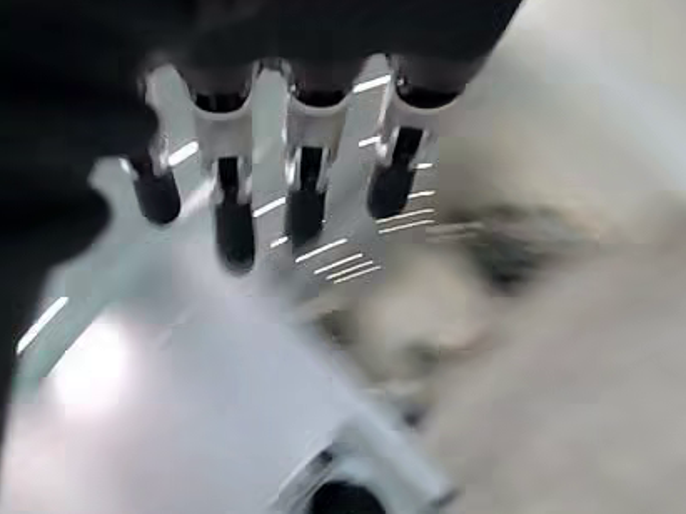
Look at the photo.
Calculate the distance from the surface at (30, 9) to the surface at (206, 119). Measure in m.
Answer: 0.090 meters
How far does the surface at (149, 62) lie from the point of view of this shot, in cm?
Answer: 6.2 centimeters
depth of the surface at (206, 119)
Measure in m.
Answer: 0.138 meters
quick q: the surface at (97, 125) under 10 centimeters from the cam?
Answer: yes
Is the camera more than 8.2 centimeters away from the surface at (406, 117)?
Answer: yes
